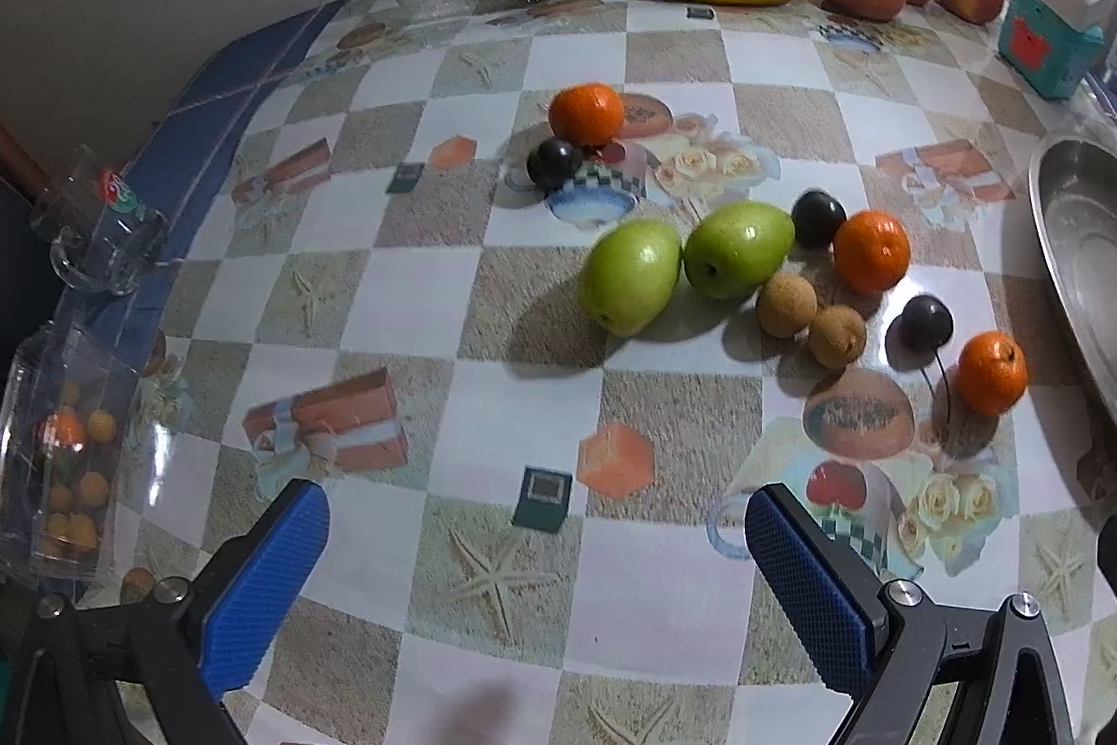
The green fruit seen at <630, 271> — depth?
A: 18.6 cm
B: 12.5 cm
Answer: A
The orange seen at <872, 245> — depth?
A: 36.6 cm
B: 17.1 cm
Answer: B
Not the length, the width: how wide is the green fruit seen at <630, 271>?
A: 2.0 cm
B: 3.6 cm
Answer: B
